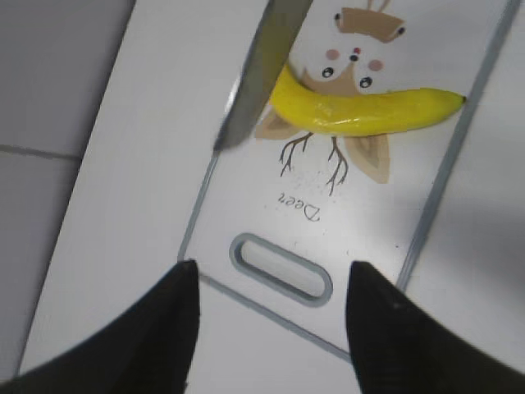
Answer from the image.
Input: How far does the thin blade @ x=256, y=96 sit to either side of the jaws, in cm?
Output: Left 1.3 centimeters.
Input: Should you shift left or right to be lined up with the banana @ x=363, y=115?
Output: Right.
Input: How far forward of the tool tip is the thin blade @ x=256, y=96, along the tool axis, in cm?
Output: 32.1 centimeters.
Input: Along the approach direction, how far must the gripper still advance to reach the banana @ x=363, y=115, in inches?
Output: 9.4 inches.
